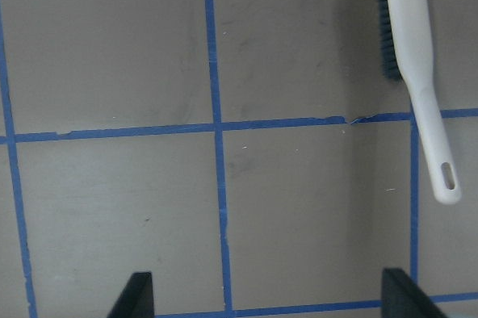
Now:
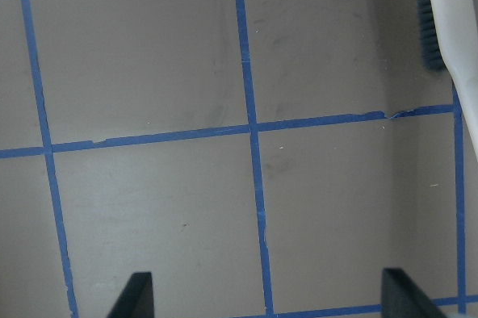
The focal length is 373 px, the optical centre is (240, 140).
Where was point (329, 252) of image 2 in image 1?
[287, 250]
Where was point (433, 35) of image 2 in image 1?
[391, 45]
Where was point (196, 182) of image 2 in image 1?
[160, 178]
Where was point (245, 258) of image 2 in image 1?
[205, 254]
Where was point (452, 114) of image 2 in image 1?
[409, 121]
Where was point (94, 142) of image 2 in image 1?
[59, 134]
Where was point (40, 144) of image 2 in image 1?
[3, 134]
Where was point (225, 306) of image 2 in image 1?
[184, 301]
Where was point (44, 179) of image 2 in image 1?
[5, 169]
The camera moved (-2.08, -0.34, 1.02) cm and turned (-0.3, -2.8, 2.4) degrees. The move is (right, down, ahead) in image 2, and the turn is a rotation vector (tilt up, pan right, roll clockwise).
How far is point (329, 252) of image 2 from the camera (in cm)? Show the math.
Match in image 1: (287, 250)
Lens distortion: small
With the camera's turn undone = (287, 250) rotated by (0.3, 2.8, -2.4) degrees = (310, 246)
Shift in x = 310 − 329 = -19 px
Pixels from centre = 310 − 240 = 70 px
Depth = (focal length × move right − pixels from centre × move ahead) ÷ shift = (373 × (-2.08) − 70 × 1.02) ÷ (-19) = (-775.84 − 71.4) ÷ (-19) = -847.24 ÷ (-19) = 44.6 cm
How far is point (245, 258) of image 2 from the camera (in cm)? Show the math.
Match in image 1: (205, 254)
Lens distortion: small
With the camera's turn undone = (205, 254) rotated by (0.3, 2.8, -2.4) degrees = (228, 253)
Shift in x = 228 − 245 = -17 px
Pixels from centre = 228 − 240 = -12 px
Depth = (focal length × move right − pixels from centre × move ahead) ÷ shift = (373 × (-2.08) − (-12) × 1.02) ÷ (-17) = (-775.84 − (-12.24)) ÷ (-17) = -763.6 ÷ (-17) = 44.9 cm
